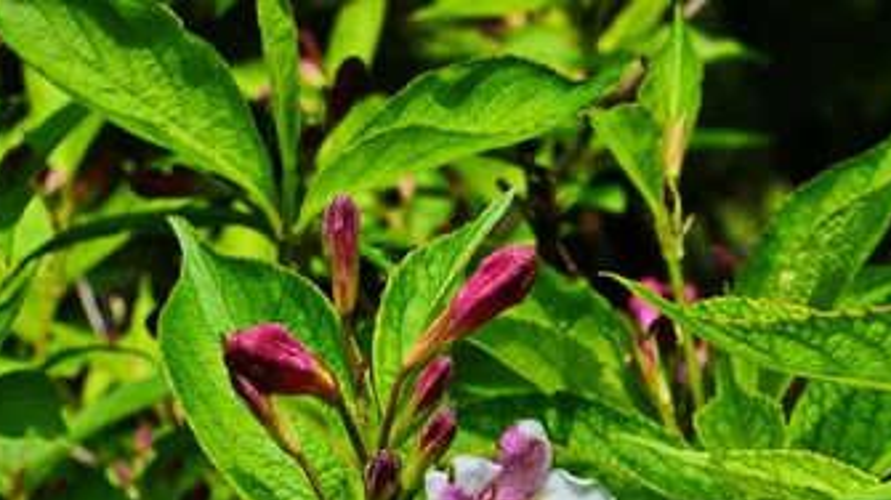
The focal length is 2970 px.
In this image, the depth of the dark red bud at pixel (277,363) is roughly 45 cm.
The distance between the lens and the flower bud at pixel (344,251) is 48 cm.
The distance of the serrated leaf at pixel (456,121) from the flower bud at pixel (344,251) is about 8 cm.
